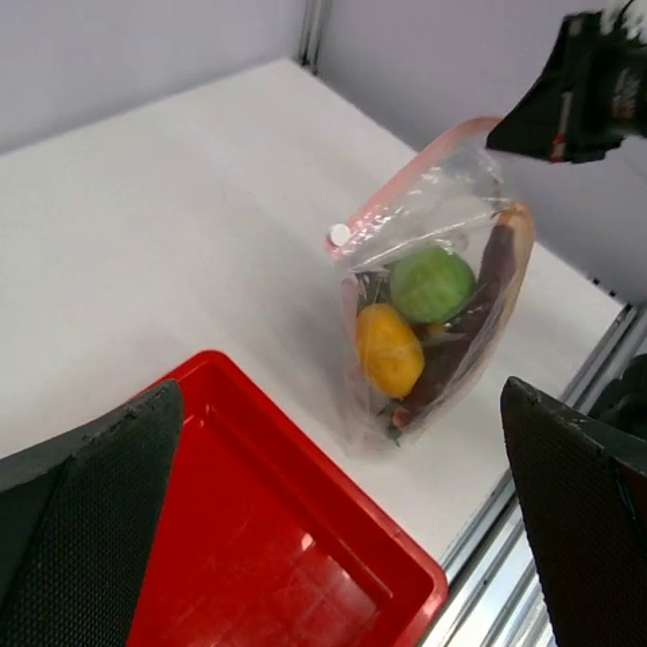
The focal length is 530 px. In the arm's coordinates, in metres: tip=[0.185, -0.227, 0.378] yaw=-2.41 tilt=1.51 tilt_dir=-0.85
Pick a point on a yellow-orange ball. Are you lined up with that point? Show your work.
Yellow-orange ball: at (390, 348)
Spot straight below the gripper: (248, 589)
Error right in the picture ~ 0.099 m
Error up in the picture ~ 0.185 m
Picture right, in the arm's axes = (cos(yaw), sin(yaw)) = (cos(-2.41), sin(-2.41)) = (-0.744, -0.668)
Picture up, in the arm's axes = (-sin(yaw), cos(yaw)) = (0.668, -0.744)
Move = error right * picture right + error up * picture up = 0.099 * (-0.744, -0.668) + 0.185 * (0.668, -0.744) = (0.050, -0.204) m
New position = tip + move = (0.185, -0.227) + (0.050, -0.204) = (0.235, -0.431) m
Distance to move = sqrt(0.050**2 + (-0.204)**2) = 0.210 m
Lined up (within 0.02 m)? 0.210 >= 0.02, so no
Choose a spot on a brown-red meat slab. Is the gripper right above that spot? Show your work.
Brown-red meat slab: at (471, 317)
Spot straight below the gripper: (248, 589)
Error right in the picture ~ 0.161 m
Error up in the picture ~ 0.198 m
Picture right, in the arm's axes = (cos(yaw), sin(yaw)) = (cos(-2.41), sin(-2.41)) = (-0.744, -0.668)
Picture up, in the arm's axes = (-sin(yaw), cos(yaw)) = (0.668, -0.744)
Move = error right * picture right + error up * picture up = 0.161 * (-0.744, -0.668) + 0.198 * (0.668, -0.744) = (0.012, -0.255) m
New position = tip + move = (0.185, -0.227) + (0.012, -0.255) = (0.197, -0.482) m
Distance to move = sqrt(0.012**2 + (-0.255)**2) = 0.255 m
Lined up (within 0.02 m)? 0.255 >= 0.02, so no
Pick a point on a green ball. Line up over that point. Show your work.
Green ball: at (433, 283)
Spot straight below the gripper: (248, 589)
Error right in the picture ~ 0.123 m
Error up in the picture ~ 0.220 m
Picture right, in the arm's axes = (cos(yaw), sin(yaw)) = (cos(-2.41), sin(-2.41)) = (-0.744, -0.668)
Picture up, in the arm's axes = (-sin(yaw), cos(yaw)) = (0.668, -0.744)
Move = error right * picture right + error up * picture up = 0.123 * (-0.744, -0.668) + 0.220 * (0.668, -0.744) = (0.055, -0.246) m
New position = tip + move = (0.185, -0.227) + (0.055, -0.246) = (0.240, -0.473) m
Distance to move = sqrt(0.055**2 + (-0.246)**2) = 0.252 m
Already lined up (within 0.02 m)? 0.252 >= 0.02, so no
